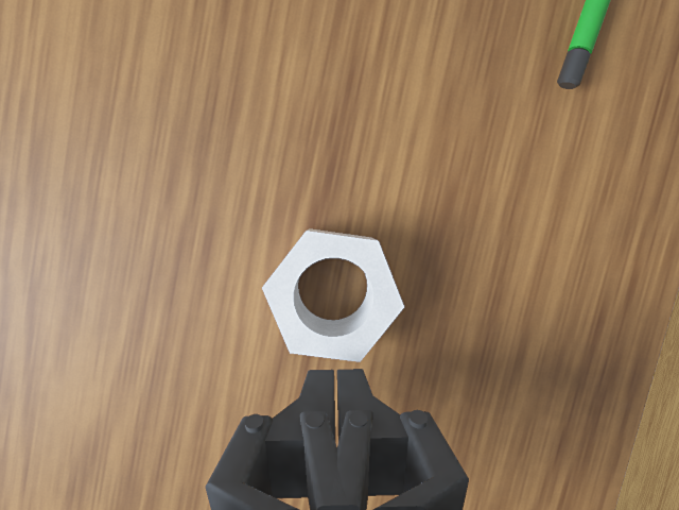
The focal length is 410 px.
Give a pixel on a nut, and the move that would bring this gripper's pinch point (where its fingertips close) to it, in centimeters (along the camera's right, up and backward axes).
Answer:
(345, 330), offset (0.3, 2.0, -0.5)

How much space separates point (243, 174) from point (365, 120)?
4.6 centimetres

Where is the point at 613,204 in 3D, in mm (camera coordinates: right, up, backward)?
(98, 18, -146)

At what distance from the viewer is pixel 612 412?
0.153 m

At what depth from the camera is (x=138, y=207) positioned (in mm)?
141

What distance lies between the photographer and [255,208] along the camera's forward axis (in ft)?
0.467

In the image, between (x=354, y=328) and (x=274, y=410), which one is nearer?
(x=354, y=328)

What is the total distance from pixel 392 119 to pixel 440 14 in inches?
1.51

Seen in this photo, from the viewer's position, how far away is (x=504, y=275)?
0.147m

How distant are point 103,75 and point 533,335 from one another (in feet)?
0.578

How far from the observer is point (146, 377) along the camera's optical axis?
5.79 inches

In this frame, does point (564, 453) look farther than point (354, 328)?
Yes

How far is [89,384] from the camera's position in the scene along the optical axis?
147mm

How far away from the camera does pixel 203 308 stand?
0.145 m

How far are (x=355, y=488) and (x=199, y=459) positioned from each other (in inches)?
3.53

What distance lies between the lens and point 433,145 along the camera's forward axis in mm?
142

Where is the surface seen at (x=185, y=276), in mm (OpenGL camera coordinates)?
(-55, -8, -144)
